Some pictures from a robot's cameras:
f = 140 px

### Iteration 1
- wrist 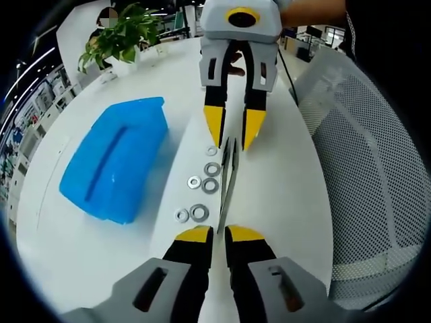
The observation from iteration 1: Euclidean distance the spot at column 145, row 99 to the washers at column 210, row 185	15.1 centimeters
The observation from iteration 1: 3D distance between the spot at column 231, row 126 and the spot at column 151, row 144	11.7 centimeters

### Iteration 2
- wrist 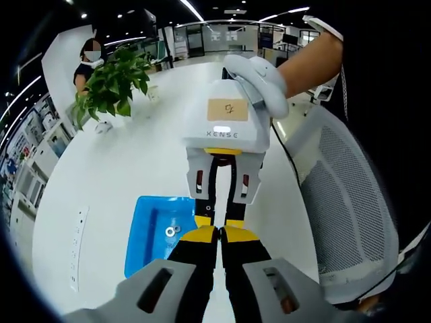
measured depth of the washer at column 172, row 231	24.3 centimeters

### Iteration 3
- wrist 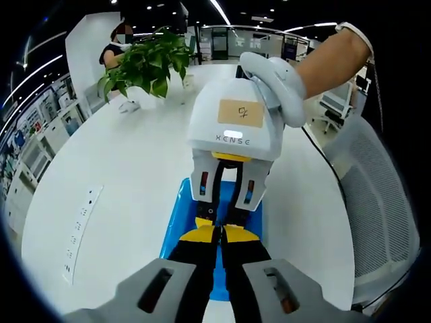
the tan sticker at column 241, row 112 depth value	7.5 centimeters
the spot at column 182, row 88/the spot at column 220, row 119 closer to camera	The spot at column 220, row 119
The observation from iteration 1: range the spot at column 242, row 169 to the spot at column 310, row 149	11.2 centimeters
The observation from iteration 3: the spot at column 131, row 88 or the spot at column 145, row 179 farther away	The spot at column 131, row 88
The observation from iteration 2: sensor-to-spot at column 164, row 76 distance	104.4 centimeters
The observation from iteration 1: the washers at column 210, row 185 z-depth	15.4 centimeters
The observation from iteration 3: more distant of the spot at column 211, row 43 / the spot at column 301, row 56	The spot at column 211, row 43
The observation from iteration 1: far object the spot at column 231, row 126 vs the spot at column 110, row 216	The spot at column 231, row 126
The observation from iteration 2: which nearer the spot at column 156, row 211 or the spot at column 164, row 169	The spot at column 156, row 211
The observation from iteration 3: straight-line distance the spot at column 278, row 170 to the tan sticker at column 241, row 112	25.0 centimeters
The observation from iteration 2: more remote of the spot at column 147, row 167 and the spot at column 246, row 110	The spot at column 147, row 167
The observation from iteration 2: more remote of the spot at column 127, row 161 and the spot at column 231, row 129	The spot at column 127, row 161
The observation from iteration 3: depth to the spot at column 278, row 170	29.2 centimeters
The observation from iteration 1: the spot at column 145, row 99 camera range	17.2 centimeters
